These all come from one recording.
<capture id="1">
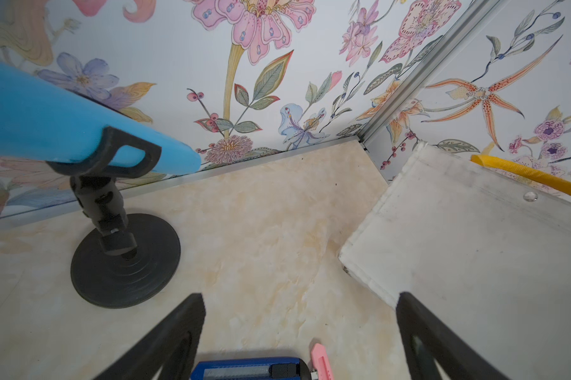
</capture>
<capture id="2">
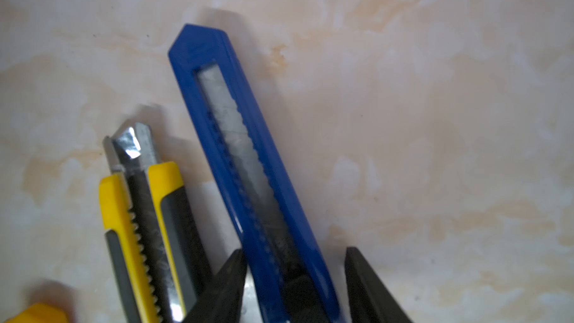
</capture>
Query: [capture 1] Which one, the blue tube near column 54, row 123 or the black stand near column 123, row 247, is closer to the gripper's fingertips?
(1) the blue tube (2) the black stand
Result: 1
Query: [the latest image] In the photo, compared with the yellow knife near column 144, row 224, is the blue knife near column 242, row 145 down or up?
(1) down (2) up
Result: 2
